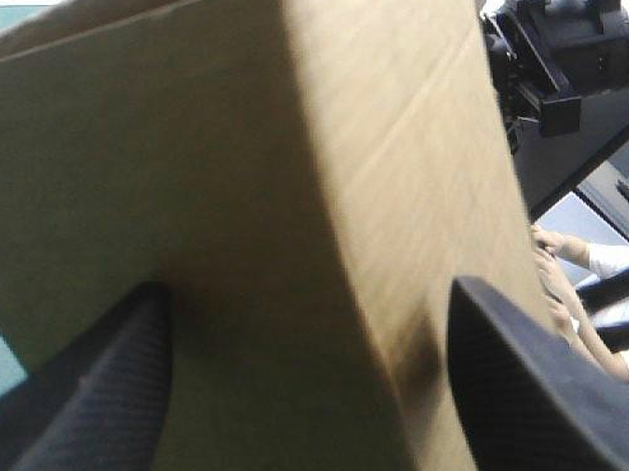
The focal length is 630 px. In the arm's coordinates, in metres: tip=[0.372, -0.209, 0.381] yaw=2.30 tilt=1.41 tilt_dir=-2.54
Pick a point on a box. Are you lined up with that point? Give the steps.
Box: at (285, 139)
Going straight down, the gripper lands at: (313, 324)
Gap right in the image ≈ -0.030 m
Gap up in the image ≈ -0.004 m
Image right, in the arm's axes = (cos(yaw), sin(yaw)) = (cos(2.30), sin(2.30)) = (-0.666, 0.746)
Image up, in the arm's axes = (-sin(yaw), cos(yaw)) = (-0.746, -0.666)
Move = gap right × image right + gap up × image up = -0.030 × (-0.666, 0.746) + (-0.004) × (-0.746, -0.666) = (0.023, -0.020) m
Goal = tip + move = (0.372, -0.209) + (0.023, -0.020) = (0.395, -0.229) m
Distance to move = √(0.023² + (-0.020)²) = 0.030 m
Lined up (within 0.02 m)? 0.030 ≥ 0.02, so no
